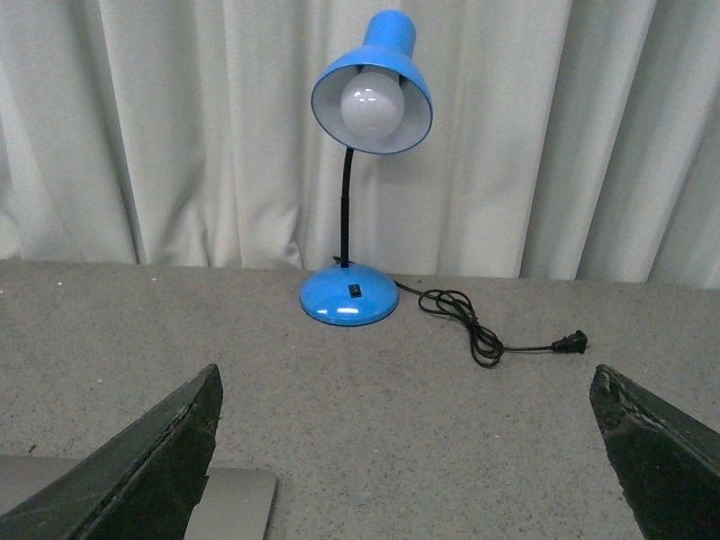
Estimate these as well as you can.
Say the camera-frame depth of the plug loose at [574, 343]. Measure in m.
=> The plug loose at [574, 343] sits about 0.53 metres away.
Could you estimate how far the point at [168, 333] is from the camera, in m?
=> About 0.57 metres from the camera.
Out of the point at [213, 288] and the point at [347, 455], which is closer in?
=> It looks like the point at [347, 455] is nearer.
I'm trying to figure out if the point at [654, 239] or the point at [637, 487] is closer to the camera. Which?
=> Going with the point at [637, 487].
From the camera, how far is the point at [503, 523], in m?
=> The depth is 0.36 metres.
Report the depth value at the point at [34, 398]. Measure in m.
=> I'd estimate 0.47 metres.
